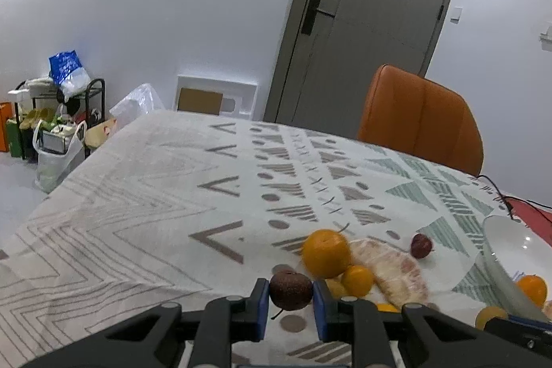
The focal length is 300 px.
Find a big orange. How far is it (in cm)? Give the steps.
Pixel: (325, 249)
Edge pixels: (301, 254), (350, 254)
Span in the image = 350 - 301 = 49 px
True span ~ 3.8 cm
Depth = focal length * true span / span in the image = 300 * 3.8 / 49 = 23.3 cm
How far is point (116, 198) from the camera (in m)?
0.24
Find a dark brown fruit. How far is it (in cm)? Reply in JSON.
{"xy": [290, 288], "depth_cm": 13.3}
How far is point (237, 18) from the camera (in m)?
1.31
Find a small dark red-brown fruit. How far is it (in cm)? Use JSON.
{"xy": [422, 243], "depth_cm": 27.9}
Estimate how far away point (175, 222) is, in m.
0.23
